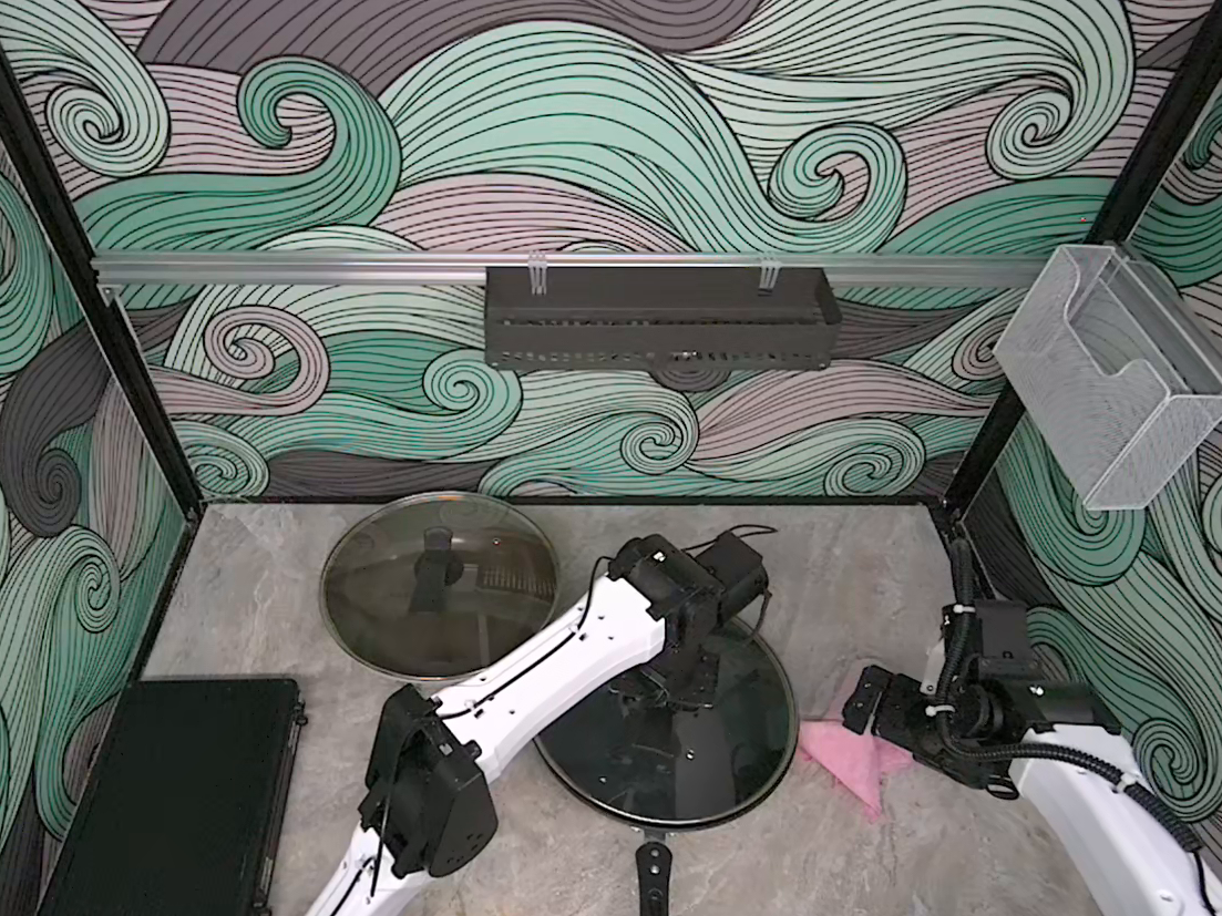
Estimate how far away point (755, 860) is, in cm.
88.4
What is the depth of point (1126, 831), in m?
0.484
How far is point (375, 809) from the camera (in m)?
0.603
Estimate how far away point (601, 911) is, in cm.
85.0
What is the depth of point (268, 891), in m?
0.844
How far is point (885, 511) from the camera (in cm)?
124.0
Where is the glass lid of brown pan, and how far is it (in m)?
(420, 587), 0.914 m
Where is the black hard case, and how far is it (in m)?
(188, 781), 0.888 m
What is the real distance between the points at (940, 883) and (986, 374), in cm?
67.8
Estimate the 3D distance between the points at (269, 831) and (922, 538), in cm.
97.6
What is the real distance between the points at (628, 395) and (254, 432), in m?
0.550
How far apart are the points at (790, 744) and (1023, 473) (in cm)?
57.6
